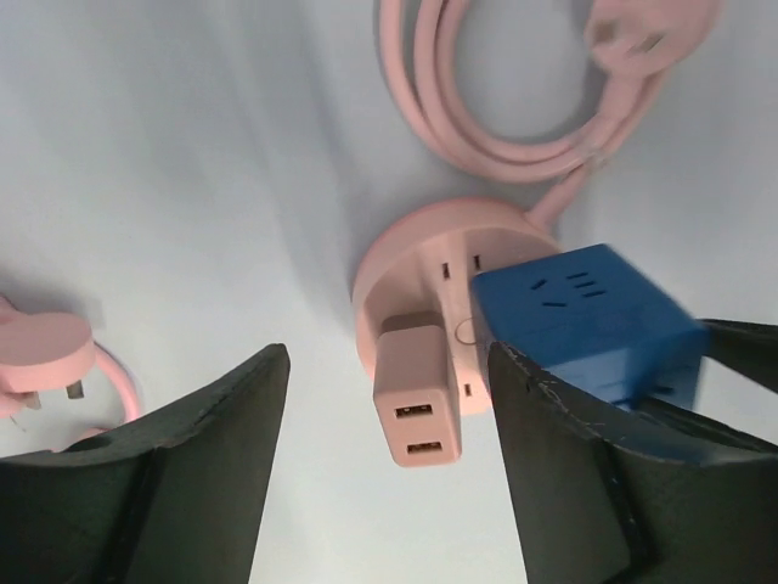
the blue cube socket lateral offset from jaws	right: 6.3 cm
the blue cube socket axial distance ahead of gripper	1.3 cm
